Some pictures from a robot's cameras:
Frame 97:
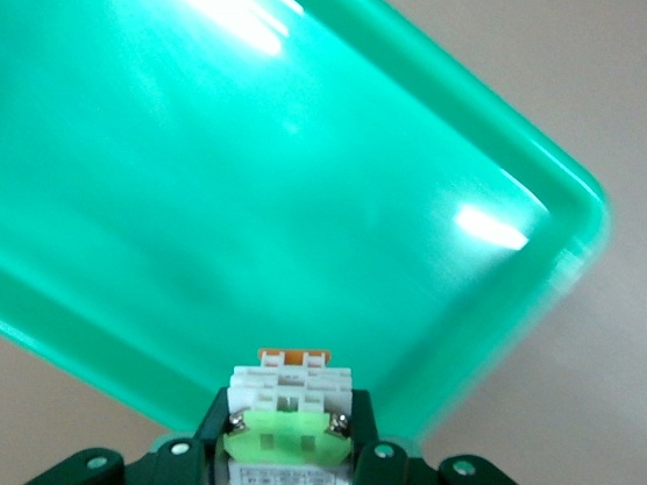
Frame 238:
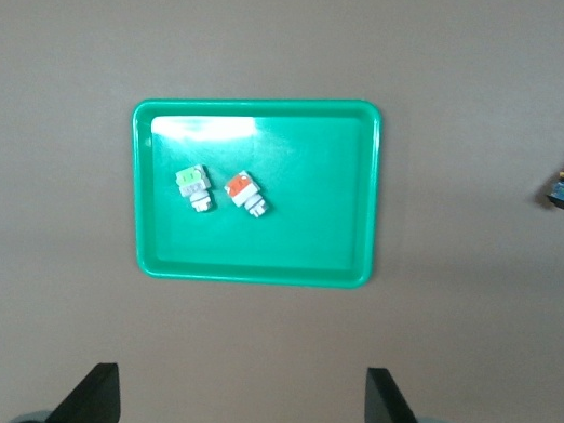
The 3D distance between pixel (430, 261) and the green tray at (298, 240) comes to 7 inches.
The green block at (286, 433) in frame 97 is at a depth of 5 inches.
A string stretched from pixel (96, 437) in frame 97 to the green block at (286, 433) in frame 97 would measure 9 inches.
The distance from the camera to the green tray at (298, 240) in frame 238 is 24 inches.
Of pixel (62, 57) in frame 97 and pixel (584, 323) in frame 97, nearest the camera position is pixel (62, 57) in frame 97.
